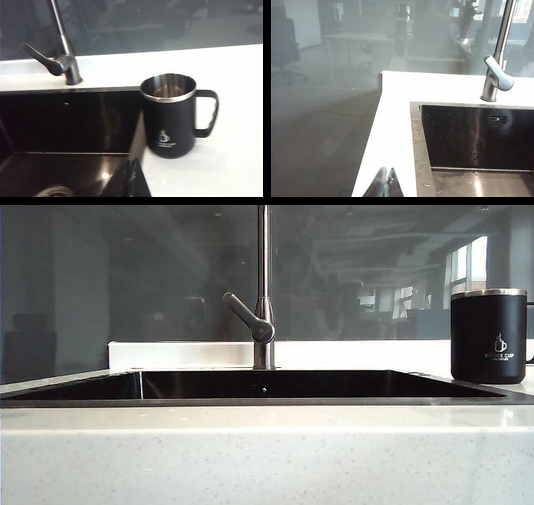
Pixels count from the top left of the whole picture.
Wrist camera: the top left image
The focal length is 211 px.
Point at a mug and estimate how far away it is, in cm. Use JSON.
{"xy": [170, 116], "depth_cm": 28.2}
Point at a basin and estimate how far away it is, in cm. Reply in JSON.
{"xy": [65, 123], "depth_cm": 58.1}
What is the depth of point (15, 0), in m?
0.61
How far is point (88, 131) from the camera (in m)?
0.58
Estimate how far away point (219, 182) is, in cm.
28.1
